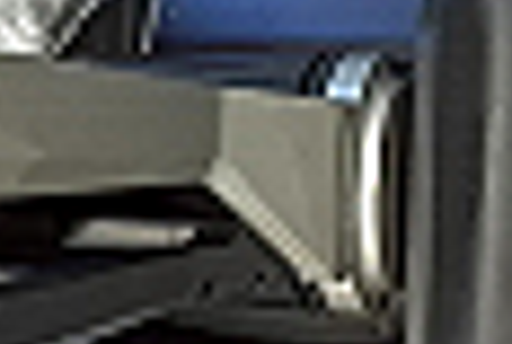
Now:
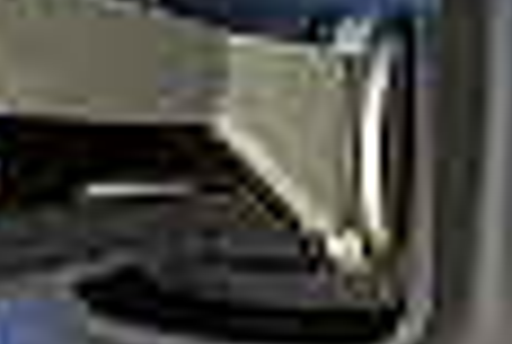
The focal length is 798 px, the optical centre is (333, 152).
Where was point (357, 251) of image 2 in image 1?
[355, 296]
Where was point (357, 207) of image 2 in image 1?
[354, 252]
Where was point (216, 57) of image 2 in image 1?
[213, 116]
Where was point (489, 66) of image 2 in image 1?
[487, 107]
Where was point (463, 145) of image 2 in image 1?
[460, 186]
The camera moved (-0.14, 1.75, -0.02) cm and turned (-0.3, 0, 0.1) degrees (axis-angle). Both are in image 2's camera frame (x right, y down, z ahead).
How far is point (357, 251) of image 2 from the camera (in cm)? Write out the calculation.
In image 1: (355, 296)
Lens distortion: small
Corrected for the turn = (355, 296) rotated by (0.3, 0, -0.1) degrees = (355, 292)
Shift in y = 292 - 251 = 41 px
Pixels from centre = 292 - 152 = 140 px
Depth = (focal length * move down - pixels from centre * move ahead) / shift = (798 * 1.75 - 140 * (-0.02)) / 41 = (1396.5 - (-2.8)) / 41 = 1399.3 / 41 = 34.1 cm
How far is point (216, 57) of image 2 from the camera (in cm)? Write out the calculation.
In image 1: (213, 116)
Lens distortion: small
Corrected for the turn = (213, 116) rotated by (0.3, 0, -0.1) degrees = (213, 112)
Shift in y = 112 - 57 = 55 px
Pixels from centre = 112 - 152 = -40 px
Depth = (focal length * move down - pixels from centre * move ahead) / shift = (798 * 1.75 - (-40) * (-0.02)) / 55 = (1396.5 - 0.8) / 55 = 1395.7 / 55 = 25.4 cm
